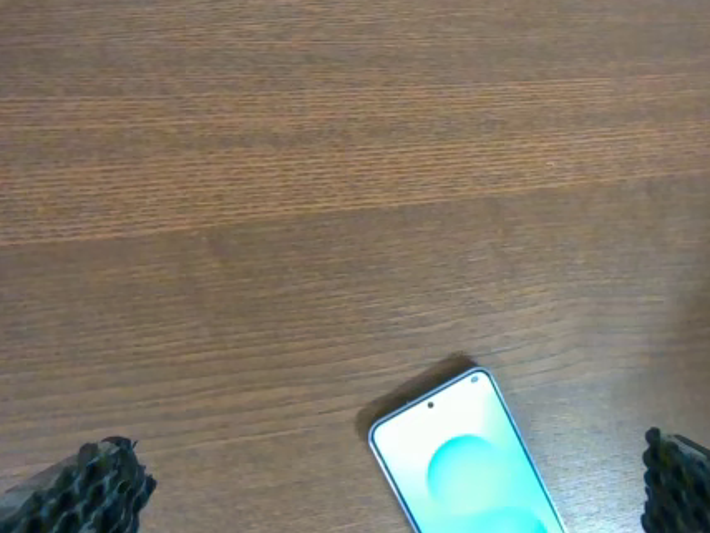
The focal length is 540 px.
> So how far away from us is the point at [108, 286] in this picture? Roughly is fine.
The point at [108, 286] sits about 26 cm away.
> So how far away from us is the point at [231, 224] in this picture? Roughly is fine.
The point at [231, 224] sits about 26 cm away.
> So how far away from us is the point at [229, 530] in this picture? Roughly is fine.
The point at [229, 530] sits about 26 cm away.
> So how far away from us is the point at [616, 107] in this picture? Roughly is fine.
The point at [616, 107] sits about 29 cm away.
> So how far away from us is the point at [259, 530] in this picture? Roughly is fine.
The point at [259, 530] sits about 26 cm away.
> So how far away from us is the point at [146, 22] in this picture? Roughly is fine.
The point at [146, 22] sits about 26 cm away.
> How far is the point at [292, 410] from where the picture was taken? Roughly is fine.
Around 27 cm.
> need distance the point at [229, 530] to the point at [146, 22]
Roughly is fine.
About 24 cm, straight-line.
